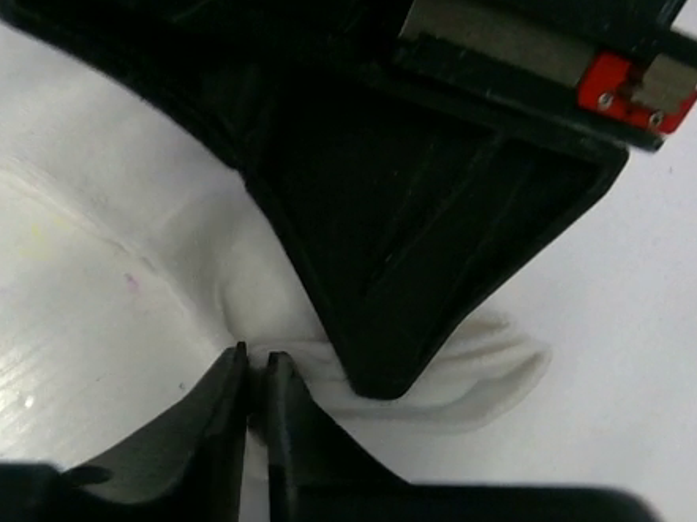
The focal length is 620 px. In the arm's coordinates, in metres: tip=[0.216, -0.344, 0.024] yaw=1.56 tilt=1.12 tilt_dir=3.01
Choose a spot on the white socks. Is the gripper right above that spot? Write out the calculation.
White socks: pixel (474, 372)
Where the gripper would land: (247, 368)
Offset right in the picture ≈ 0.065 m
Offset up in the picture ≈ 0.001 m
Picture right, in the arm's axes = (cos(yaw), sin(yaw)) = (cos(1.56), sin(1.56)) = (0.011, 1.000)
Picture up, in the arm's axes = (-sin(yaw), cos(yaw)) = (-1.000, 0.011)
Move = offset right · picture right + offset up · picture up = 0.065 · (0.011, 1.000) + 0.001 · (-1.000, 0.011) = (0.000, 0.065) m
Goal = tip + move = (0.216, -0.344) + (0.000, 0.065) = (0.216, -0.279) m
Length of the move = √(0.000² + 0.065²) = 0.065 m
Lined up (within 0.02 m)? 0.065 ≥ 0.02, so no
